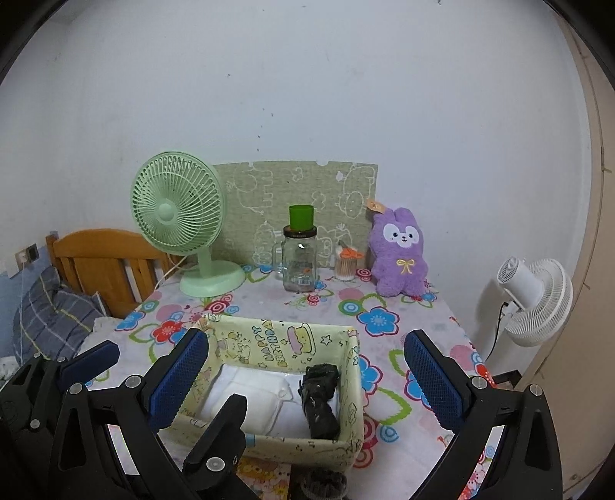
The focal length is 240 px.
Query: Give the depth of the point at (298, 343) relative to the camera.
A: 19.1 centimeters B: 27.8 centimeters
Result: B
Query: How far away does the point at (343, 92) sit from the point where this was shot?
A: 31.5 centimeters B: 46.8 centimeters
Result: B
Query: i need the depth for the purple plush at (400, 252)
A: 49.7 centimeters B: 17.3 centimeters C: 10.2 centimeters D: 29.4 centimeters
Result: A
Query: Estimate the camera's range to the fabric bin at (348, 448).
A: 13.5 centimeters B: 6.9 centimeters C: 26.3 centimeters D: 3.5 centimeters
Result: A
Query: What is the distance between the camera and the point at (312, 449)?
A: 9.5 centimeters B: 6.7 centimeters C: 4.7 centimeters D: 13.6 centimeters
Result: D
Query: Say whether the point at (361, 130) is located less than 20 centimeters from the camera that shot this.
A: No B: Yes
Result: A
